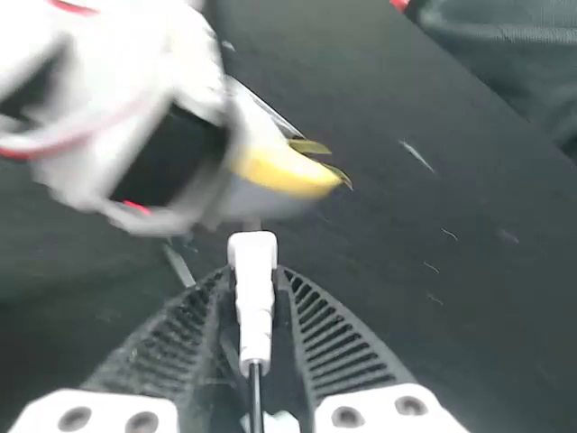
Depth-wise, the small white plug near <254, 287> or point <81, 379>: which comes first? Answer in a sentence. Of the small white plug near <254, 287> and point <81, 379>, nearest the camera position is the small white plug near <254, 287>.
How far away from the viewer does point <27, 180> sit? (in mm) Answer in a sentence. Point <27, 180> appears at a camera distance of 234 mm.
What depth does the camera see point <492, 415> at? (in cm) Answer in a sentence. Point <492, 415> appears at a camera distance of 22.6 cm.
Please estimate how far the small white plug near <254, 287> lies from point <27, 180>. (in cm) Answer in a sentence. Going straight from the small white plug near <254, 287> to point <27, 180> covers 18.5 cm.
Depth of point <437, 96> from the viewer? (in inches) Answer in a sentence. Seen from the camera, point <437, 96> lies at a depth of 15.4 in.
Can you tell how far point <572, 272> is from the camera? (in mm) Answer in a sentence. The estimated depth of point <572, 272> from the camera is 305 mm.
